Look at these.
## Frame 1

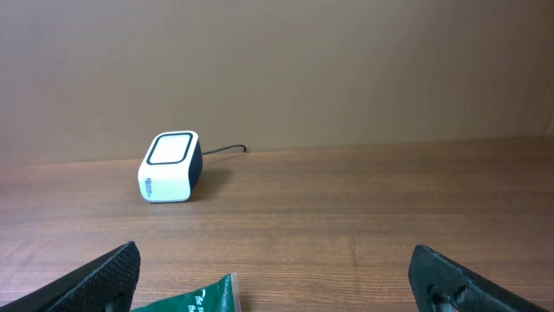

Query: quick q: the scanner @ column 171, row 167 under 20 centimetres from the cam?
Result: no
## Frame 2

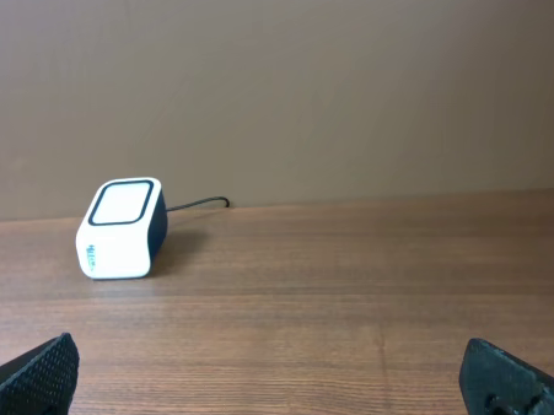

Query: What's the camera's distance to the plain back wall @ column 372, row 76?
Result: 55.1 centimetres
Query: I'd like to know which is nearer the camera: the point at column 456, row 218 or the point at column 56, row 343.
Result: the point at column 56, row 343
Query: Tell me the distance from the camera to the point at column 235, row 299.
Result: 42.5 centimetres
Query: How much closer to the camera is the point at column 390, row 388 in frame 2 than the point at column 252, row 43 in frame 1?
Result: 24.0 centimetres
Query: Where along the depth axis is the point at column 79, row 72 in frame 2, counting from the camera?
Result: 56.6 centimetres
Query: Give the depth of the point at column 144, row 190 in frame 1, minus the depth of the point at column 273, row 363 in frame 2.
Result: 13.7 centimetres
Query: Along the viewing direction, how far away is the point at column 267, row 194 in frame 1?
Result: 47.7 centimetres
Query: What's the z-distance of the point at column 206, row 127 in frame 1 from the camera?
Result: 62.9 centimetres
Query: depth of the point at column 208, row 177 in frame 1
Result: 55.3 centimetres
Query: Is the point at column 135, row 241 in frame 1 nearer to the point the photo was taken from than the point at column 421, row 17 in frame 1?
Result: yes
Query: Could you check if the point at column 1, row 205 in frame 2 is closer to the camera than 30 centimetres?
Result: no
